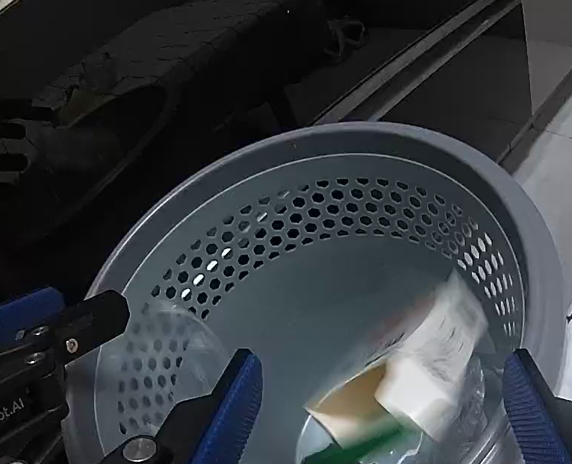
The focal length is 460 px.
How far from the surface at (x=527, y=170) is the surface at (x=542, y=327)?
Around 76.5 centimeters.
in the picture how much farther away the surface at (x=166, y=314) is than the surface at (x=542, y=327)
Around 17.2 centimeters.
camera to the surface at (x=230, y=174) distance pls
Around 31.0 centimeters.
